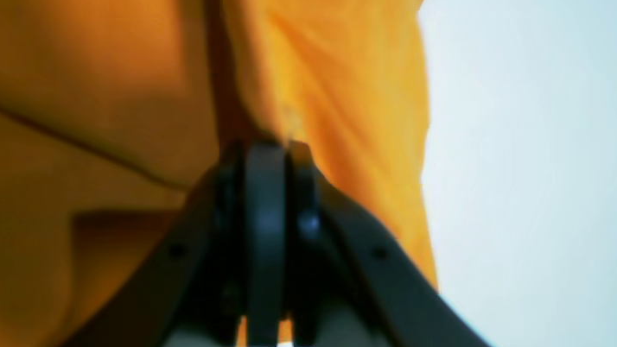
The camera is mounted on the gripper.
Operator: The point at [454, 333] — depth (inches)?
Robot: Roughly 2.6 in
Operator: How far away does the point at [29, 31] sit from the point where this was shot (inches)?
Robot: Roughly 4.8 in
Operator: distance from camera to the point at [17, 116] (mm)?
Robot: Roughly 126 mm
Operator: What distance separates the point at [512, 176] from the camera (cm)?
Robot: Roughly 19.8 cm
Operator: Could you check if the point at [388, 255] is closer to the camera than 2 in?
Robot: No
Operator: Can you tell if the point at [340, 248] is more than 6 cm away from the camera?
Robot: Yes
